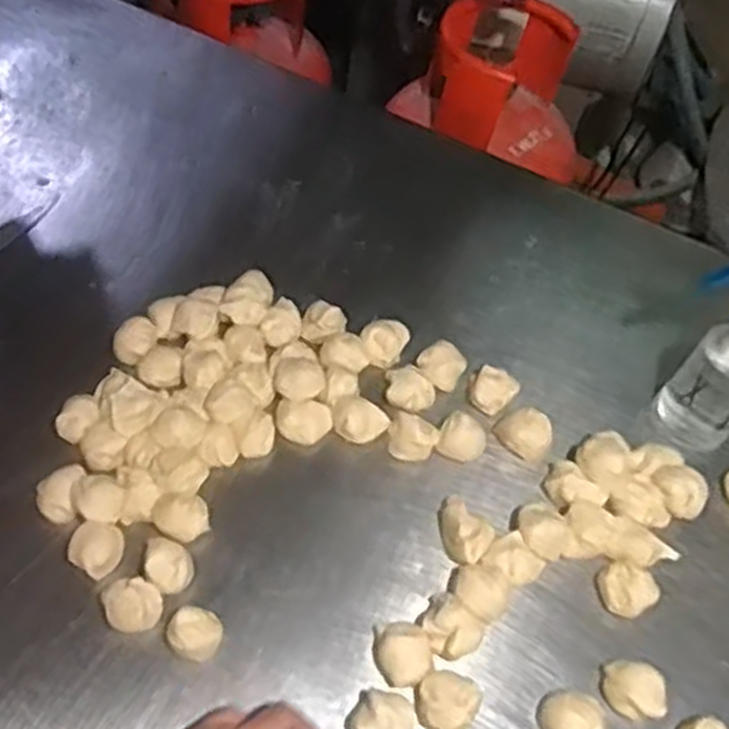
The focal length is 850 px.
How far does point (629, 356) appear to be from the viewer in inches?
35.02

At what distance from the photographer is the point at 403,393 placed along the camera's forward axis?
2.661 feet

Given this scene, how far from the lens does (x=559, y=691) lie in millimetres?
691

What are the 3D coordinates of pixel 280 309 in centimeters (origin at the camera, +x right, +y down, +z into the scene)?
(-8.4, -5.5, 84.0)

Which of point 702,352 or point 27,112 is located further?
point 27,112

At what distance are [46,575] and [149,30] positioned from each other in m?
0.757

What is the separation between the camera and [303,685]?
2.224 feet

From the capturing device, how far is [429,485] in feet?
2.623

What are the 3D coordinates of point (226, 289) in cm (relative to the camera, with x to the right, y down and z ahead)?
(-13.8, -7.5, 83.5)

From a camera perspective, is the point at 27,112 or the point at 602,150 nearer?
the point at 27,112

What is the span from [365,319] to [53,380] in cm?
31.4

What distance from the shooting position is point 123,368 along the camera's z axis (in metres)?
0.796

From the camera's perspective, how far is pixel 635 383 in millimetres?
867

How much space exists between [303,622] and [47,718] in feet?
0.682

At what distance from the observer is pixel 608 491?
2.522 feet

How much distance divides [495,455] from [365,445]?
0.388 ft

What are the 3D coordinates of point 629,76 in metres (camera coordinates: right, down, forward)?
(0.428, -0.474, 1.432)

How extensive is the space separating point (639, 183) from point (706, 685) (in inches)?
60.42

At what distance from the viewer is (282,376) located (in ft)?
2.606

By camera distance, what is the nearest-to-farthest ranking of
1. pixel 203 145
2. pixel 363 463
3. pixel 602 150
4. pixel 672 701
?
pixel 672 701, pixel 363 463, pixel 203 145, pixel 602 150

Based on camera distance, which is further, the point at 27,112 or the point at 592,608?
the point at 27,112

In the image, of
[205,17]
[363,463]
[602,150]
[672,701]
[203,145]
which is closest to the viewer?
[672,701]

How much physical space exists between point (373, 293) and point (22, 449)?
37.9 cm
